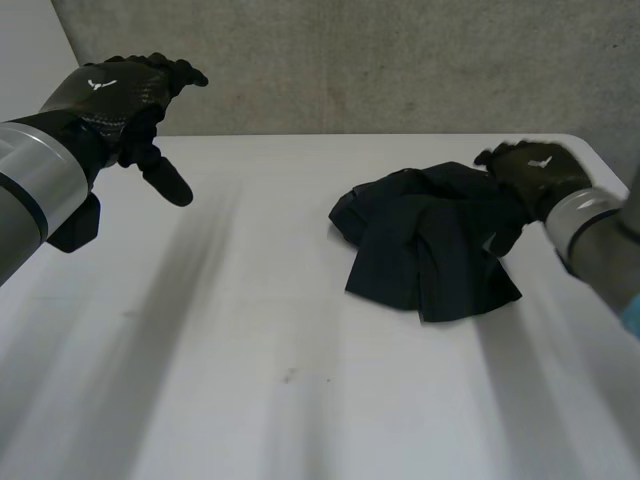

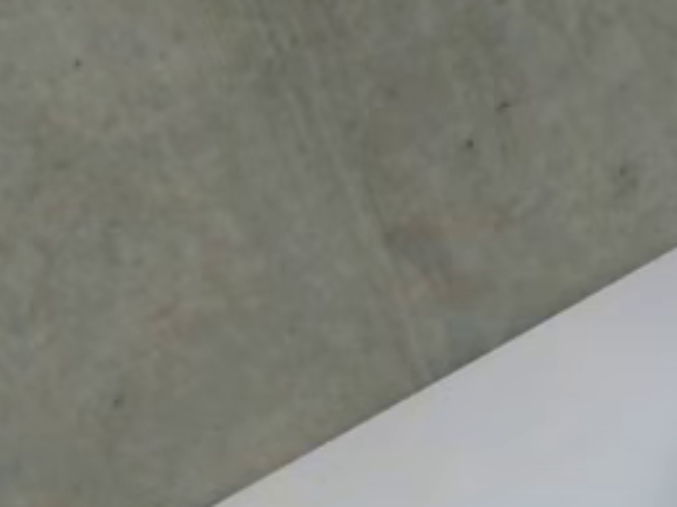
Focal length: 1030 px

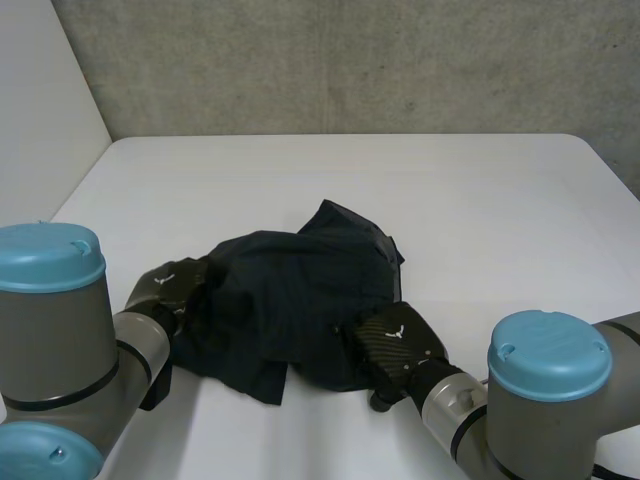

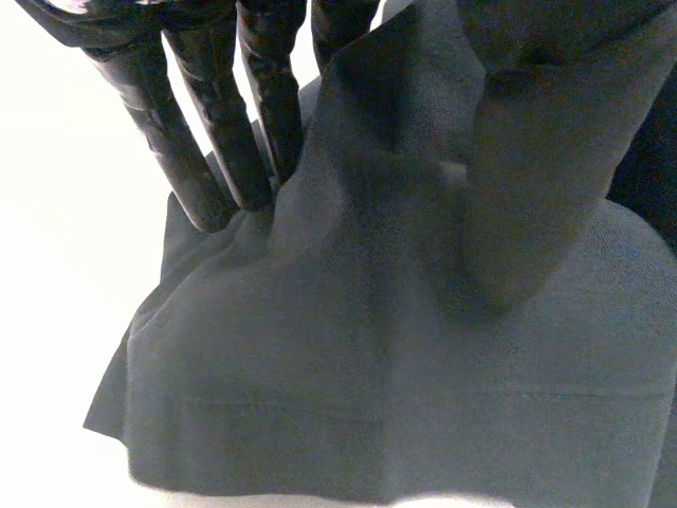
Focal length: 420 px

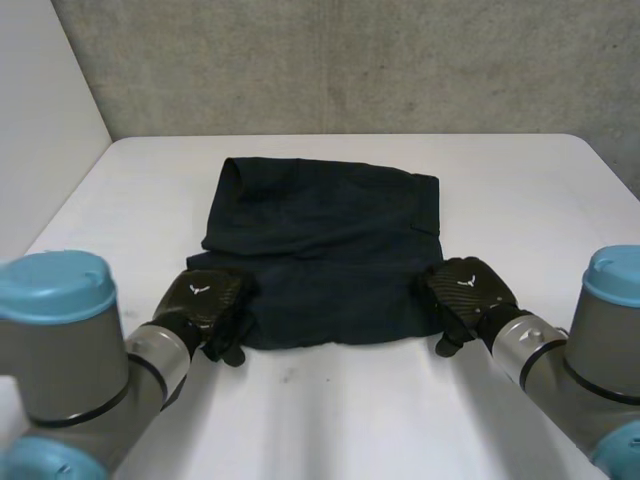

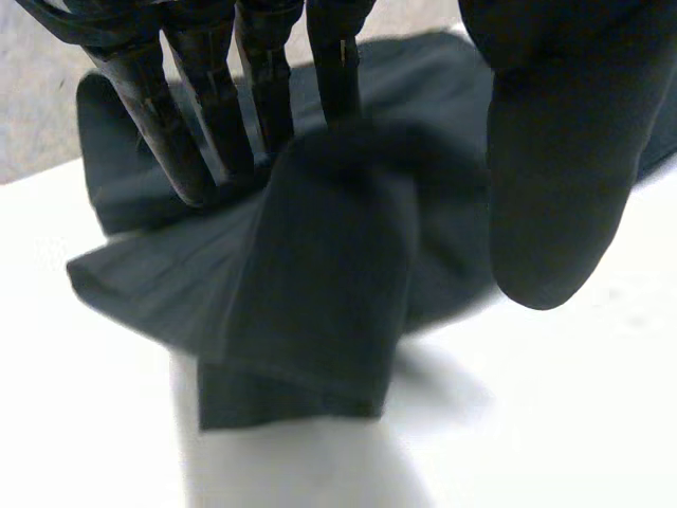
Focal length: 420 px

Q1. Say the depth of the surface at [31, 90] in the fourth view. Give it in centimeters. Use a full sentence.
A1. The surface at [31, 90] in the fourth view lies at roughly 60.4 centimeters from the camera.

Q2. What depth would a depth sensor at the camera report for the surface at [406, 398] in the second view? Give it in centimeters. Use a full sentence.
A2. Along the camera's viewing axis, the surface at [406, 398] in the second view is 78.0 centimeters out.

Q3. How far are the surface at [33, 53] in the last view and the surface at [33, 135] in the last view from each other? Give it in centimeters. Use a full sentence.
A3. Between the surface at [33, 53] in the last view and the surface at [33, 135] in the last view, the distance is 10.9 centimeters.

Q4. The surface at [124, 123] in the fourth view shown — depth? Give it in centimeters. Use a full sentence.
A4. The depth at the surface at [124, 123] in the fourth view shown is 62.6 centimeters.

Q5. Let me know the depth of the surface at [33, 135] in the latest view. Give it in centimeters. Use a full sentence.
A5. The range from the camera to the surface at [33, 135] in the latest view is 58.7 centimeters.

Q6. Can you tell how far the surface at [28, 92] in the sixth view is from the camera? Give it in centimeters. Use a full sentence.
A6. Seen from the camera, the surface at [28, 92] in the sixth view lies at a depth of 56.5 centimeters.

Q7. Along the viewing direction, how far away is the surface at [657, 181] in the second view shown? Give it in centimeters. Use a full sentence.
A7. The camera is separated from the surface at [657, 181] in the second view shown by 82.1 centimeters.

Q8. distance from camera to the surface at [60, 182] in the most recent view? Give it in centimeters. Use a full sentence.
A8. Seen from the camera, the surface at [60, 182] in the most recent view lies at a depth of 55.5 centimeters.

